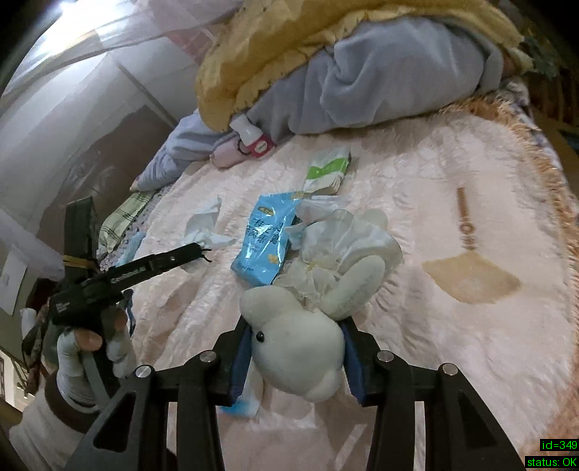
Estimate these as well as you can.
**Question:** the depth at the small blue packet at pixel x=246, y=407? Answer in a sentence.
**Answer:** From the lens, the small blue packet at pixel x=246, y=407 is about 134 mm away.

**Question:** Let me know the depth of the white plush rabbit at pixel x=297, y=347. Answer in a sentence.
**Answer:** The estimated depth of the white plush rabbit at pixel x=297, y=347 from the camera is 86 mm.

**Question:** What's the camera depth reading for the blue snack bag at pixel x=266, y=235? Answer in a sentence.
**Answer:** The blue snack bag at pixel x=266, y=235 appears at a camera distance of 243 mm.

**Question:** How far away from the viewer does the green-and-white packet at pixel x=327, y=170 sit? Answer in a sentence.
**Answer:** The z-distance from the camera to the green-and-white packet at pixel x=327, y=170 is 251 mm.

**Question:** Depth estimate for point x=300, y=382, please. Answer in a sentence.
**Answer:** In this image, the depth of point x=300, y=382 is roughly 84 mm.

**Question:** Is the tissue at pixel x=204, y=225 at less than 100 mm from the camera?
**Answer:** No.

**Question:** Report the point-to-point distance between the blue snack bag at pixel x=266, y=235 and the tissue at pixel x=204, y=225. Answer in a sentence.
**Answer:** The straight-line distance between the blue snack bag at pixel x=266, y=235 and the tissue at pixel x=204, y=225 is 75 mm.

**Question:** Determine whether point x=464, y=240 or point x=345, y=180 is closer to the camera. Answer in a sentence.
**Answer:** Of point x=464, y=240 and point x=345, y=180, the shallower in depth is point x=464, y=240.

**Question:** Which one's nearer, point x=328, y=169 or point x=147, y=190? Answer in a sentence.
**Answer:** Between point x=328, y=169 and point x=147, y=190, the one that comes first in depth is point x=328, y=169.

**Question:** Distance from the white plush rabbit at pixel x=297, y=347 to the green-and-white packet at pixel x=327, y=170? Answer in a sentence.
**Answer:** From the green-and-white packet at pixel x=327, y=170 to the white plush rabbit at pixel x=297, y=347 it is 221 mm.

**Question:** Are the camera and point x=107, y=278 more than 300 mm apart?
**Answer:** No.

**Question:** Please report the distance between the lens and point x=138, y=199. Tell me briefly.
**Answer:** Point x=138, y=199 has a depth from the camera of 1169 mm.

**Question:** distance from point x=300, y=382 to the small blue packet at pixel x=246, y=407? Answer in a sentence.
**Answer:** The actual distance between point x=300, y=382 and the small blue packet at pixel x=246, y=407 is close to 84 mm.

